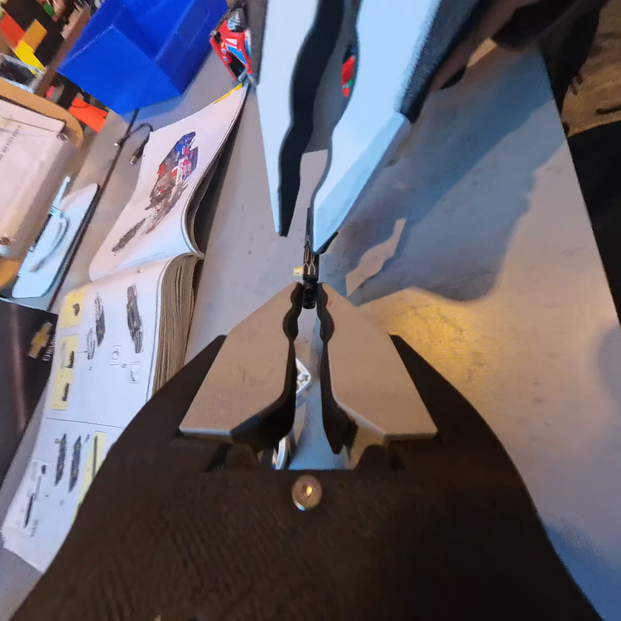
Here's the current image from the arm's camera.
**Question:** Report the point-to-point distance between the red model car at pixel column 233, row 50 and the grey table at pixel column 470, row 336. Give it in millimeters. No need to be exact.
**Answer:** about 374mm

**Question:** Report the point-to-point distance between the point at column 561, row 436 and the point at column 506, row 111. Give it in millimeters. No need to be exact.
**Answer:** about 184mm

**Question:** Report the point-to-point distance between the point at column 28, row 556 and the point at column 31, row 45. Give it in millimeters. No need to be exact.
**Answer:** about 2666mm

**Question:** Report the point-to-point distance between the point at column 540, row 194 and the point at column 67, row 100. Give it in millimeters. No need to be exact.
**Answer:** about 2479mm

